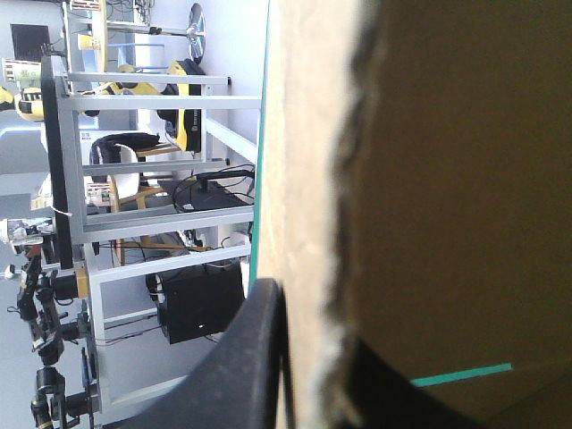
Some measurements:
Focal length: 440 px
Range to the spot at (212, 81)? Round it. Reply in plain English.
The spot at (212, 81) sits 285 cm from the camera.
Depth reading at the spot at (172, 21)? Round it. Reply in plain English.
The spot at (172, 21) has a depth from the camera of 384 cm.
Roughly how far is the spot at (212, 81) from the spot at (191, 194) in the actual scene? Round it. Reply in plain English.
A string stretched from the spot at (212, 81) to the spot at (191, 194) would measure 88 cm.
Find the distance between the spot at (191, 194) and the camera. Round it. Reply in plain English.
From the look of it, the spot at (191, 194) is 236 cm from the camera.
What's the camera depth reading for the spot at (56, 127)? Round it. Reply in plain English.
The photo places the spot at (56, 127) at a depth of 162 cm.
Are the camera and the spot at (130, 226) separated by more than 140 cm? True or false?
true
Are the camera and the spot at (39, 337) separated by more than 100 cm? True or false?
true
